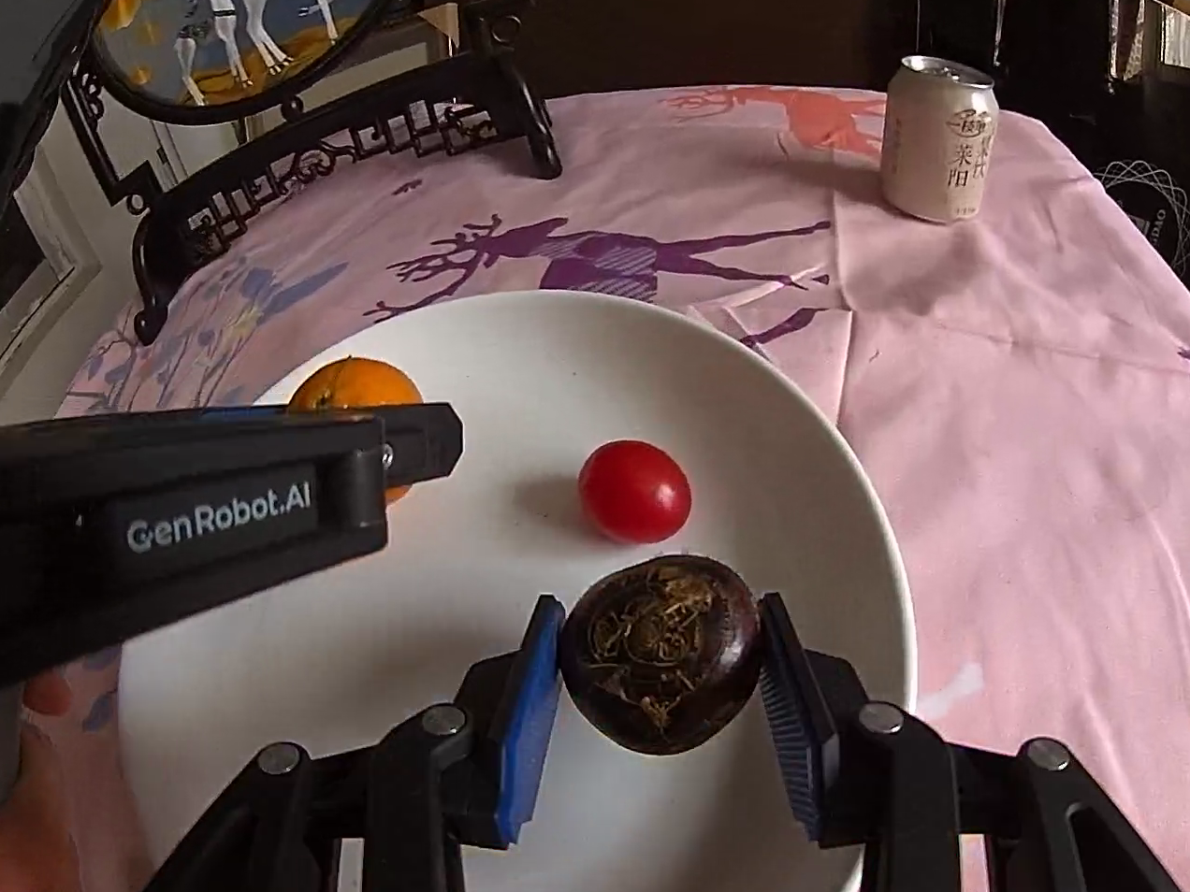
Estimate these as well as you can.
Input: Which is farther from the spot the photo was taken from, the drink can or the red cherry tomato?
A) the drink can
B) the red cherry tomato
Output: A
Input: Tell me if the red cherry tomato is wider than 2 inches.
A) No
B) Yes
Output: A
